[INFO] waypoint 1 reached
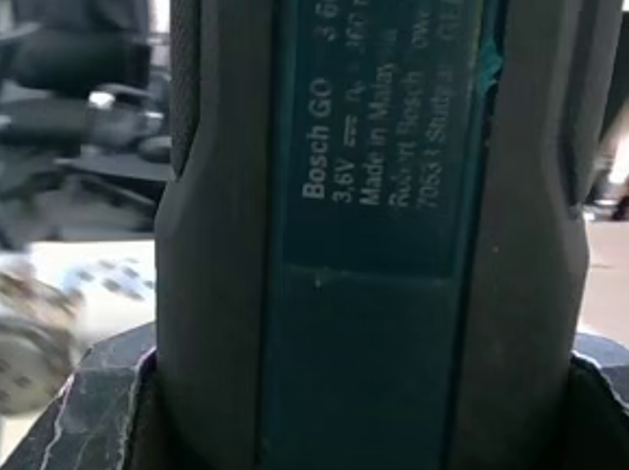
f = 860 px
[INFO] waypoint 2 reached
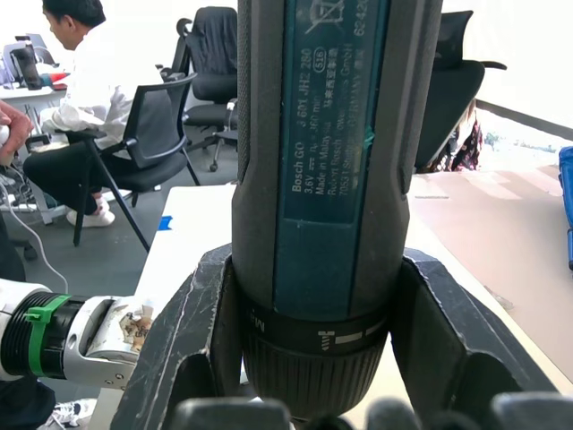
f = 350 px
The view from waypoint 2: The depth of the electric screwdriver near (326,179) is 0.06 m.
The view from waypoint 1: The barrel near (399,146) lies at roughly 0.06 m from the camera.
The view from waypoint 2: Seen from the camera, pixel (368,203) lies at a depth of 0.06 m.
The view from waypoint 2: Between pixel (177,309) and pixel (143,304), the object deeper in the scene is pixel (143,304).
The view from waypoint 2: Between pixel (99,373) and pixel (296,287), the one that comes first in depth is pixel (296,287).
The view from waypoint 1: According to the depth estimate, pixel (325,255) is 0.06 m from the camera.
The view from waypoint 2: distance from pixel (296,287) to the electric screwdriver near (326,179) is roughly 0.02 m
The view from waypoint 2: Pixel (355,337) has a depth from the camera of 0.07 m.
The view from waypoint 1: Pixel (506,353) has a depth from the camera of 0.07 m.
